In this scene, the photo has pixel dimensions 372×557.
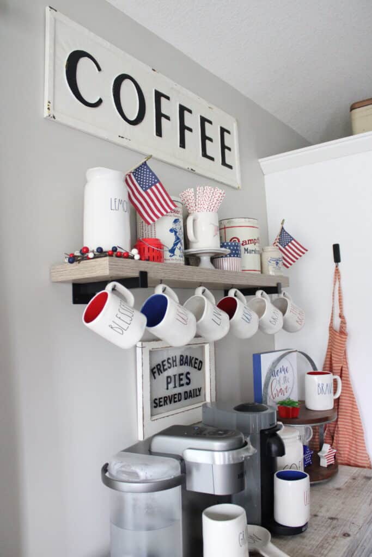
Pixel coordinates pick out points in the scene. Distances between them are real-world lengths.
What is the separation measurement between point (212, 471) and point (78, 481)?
305 millimetres

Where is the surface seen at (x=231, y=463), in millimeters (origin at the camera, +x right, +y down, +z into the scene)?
(88, 363, 950)

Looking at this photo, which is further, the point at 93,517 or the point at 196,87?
the point at 196,87

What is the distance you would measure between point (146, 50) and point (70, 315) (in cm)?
78

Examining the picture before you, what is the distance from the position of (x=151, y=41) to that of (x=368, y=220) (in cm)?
94

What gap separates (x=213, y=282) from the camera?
4.09 ft

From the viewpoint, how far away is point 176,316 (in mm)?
1007

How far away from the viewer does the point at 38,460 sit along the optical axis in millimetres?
971

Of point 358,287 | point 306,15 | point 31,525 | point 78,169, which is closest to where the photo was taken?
point 31,525

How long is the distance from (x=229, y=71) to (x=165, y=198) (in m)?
0.75

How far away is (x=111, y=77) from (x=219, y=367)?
892 millimetres

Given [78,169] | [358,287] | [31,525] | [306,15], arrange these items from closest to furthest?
[31,525] < [78,169] < [306,15] < [358,287]

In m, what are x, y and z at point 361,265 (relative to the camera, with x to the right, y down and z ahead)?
(0.62, -0.05, 1.72)

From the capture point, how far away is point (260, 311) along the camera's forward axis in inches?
58.8

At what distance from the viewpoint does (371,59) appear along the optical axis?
1612 millimetres

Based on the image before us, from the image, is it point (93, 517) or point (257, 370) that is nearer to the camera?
point (93, 517)

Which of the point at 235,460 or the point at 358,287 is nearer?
the point at 235,460

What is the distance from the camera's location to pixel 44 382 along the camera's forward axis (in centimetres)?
100

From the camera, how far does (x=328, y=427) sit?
1715 mm

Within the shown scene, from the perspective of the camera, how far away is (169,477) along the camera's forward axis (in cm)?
92

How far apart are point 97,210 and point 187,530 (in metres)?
0.67

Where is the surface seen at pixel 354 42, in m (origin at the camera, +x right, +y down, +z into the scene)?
(0.53, -0.74, 1.51)

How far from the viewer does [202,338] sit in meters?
1.44
